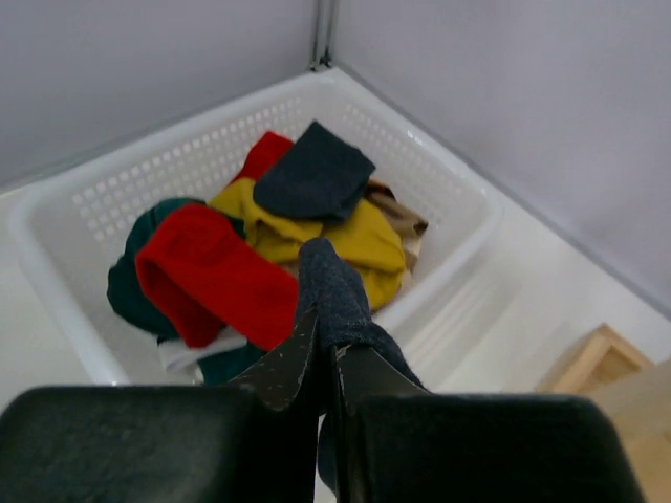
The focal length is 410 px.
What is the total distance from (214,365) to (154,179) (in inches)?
7.01

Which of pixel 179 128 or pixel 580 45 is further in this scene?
pixel 580 45

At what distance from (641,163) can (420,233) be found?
246 millimetres

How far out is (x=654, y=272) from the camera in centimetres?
47.4

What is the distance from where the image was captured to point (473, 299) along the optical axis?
0.44 metres

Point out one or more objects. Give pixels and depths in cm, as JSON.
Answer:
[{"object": "navy sock", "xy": [333, 289], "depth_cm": 13.6}, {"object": "basket", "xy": [93, 199], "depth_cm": 34.5}]

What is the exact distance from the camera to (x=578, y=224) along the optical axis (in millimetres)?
516

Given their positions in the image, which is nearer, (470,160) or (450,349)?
(450,349)

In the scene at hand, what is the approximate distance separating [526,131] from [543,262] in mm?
165

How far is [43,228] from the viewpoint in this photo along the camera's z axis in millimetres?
315

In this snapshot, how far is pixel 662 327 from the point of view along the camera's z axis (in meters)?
0.45

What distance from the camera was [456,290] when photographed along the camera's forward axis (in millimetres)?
443

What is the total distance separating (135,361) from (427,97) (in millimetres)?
508

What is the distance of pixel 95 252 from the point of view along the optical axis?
0.36m

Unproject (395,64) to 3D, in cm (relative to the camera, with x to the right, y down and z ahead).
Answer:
(9.0, -28.3, 60.7)

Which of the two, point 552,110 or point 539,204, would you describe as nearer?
point 552,110

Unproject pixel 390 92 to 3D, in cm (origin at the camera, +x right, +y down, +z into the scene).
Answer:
(8.6, -25.4, 64.1)

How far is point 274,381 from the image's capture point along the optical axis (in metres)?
0.08
